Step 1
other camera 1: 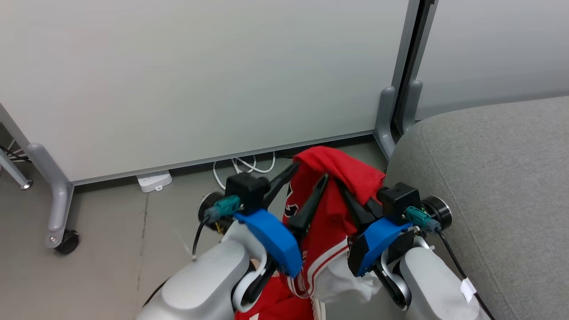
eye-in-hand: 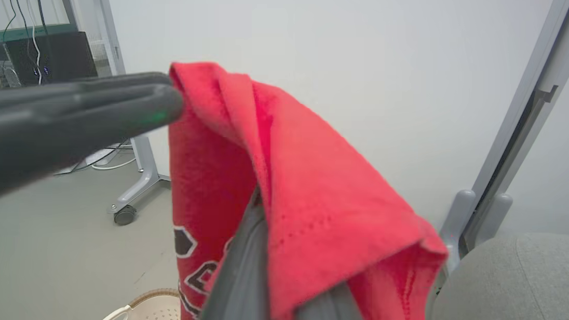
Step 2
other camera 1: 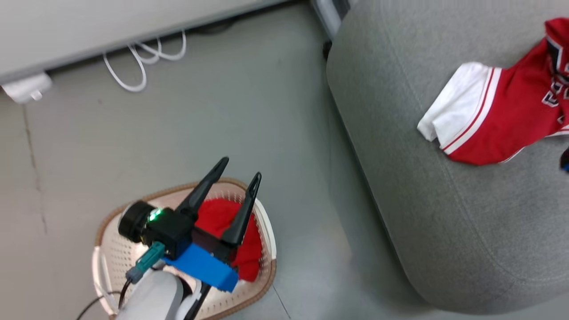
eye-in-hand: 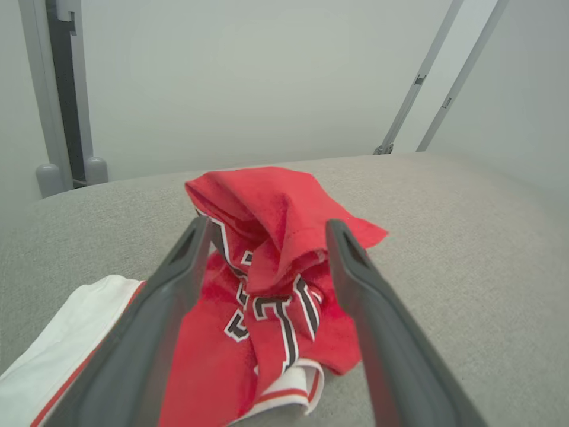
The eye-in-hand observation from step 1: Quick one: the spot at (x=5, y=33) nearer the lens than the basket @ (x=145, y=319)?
no
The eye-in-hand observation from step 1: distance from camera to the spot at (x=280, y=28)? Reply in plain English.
It's roughly 54.6 centimeters from the lens.
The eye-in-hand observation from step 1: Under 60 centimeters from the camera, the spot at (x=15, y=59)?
no
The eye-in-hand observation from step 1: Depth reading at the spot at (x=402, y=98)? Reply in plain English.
It's about 54.6 centimeters away.
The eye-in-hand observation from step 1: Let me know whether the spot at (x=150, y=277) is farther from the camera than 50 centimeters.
yes
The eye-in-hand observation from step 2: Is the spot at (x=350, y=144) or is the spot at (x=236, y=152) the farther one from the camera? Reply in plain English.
The spot at (x=350, y=144) is further away.
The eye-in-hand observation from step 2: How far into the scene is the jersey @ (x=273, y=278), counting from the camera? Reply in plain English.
The depth is 17.5 centimeters.
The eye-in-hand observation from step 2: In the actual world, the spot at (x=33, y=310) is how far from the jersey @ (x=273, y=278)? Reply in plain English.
Roughly 19.6 centimeters.
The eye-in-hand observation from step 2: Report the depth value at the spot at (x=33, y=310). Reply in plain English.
The spot at (x=33, y=310) sits about 21.1 centimeters away.
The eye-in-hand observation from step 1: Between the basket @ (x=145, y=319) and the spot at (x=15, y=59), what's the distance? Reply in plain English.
My estimate is 153.5 centimeters.
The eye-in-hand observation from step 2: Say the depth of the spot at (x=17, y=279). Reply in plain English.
Maybe 23.1 centimeters.
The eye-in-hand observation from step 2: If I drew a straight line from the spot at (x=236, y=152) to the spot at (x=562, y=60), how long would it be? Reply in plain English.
About 88.3 centimeters, straight-line.
